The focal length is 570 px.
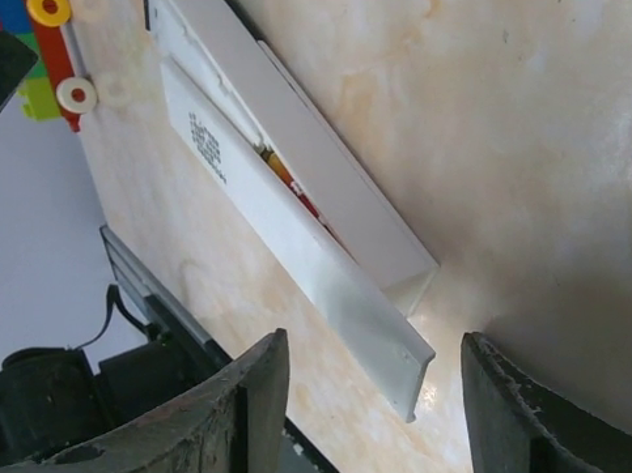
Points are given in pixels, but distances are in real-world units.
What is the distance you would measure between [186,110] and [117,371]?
0.303 m

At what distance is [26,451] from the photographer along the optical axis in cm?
39.0

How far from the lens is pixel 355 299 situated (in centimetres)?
14.1

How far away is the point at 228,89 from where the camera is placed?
17.9 cm

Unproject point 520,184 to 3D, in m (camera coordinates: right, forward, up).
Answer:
(0.043, 0.116, 0.011)

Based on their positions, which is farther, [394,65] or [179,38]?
[179,38]

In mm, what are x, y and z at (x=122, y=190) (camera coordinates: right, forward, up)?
(-169, 528, 40)

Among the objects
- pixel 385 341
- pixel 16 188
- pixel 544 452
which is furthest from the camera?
pixel 16 188

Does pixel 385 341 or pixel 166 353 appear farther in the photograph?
pixel 166 353

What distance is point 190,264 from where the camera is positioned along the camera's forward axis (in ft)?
1.302

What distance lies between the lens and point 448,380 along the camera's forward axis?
0.163 m

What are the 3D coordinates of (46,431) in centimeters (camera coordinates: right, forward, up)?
(-17.9, 39.7, -13.2)

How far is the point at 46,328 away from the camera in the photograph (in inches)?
28.81

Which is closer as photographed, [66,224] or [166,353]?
[166,353]

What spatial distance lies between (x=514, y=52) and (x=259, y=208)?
0.300 feet

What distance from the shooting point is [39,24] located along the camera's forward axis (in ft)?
1.519

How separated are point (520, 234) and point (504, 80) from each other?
33 mm

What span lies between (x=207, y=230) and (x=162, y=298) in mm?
206

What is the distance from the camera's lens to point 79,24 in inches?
17.81

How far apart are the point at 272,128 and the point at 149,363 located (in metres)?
0.338

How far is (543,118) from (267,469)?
0.296 ft

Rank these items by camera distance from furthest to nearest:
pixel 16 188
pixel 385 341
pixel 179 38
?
pixel 16 188
pixel 179 38
pixel 385 341

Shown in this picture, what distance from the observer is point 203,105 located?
190 mm
